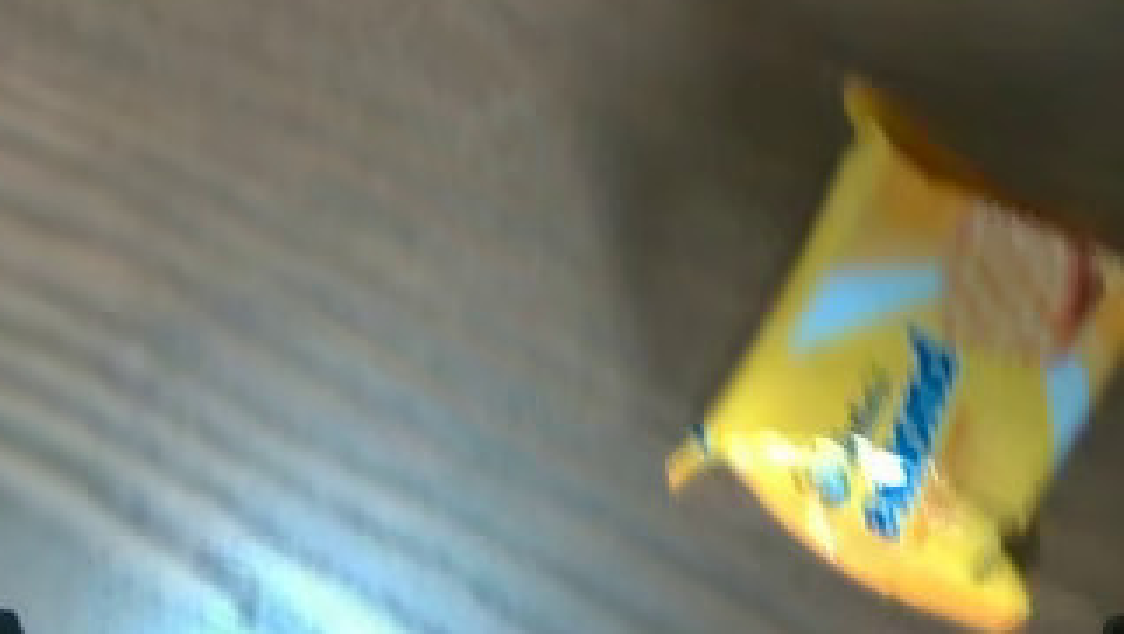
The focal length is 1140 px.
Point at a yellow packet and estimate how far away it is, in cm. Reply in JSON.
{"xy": [898, 411], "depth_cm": 18.1}
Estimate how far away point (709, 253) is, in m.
0.21
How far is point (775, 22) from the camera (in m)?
0.21
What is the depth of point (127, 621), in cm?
21.7
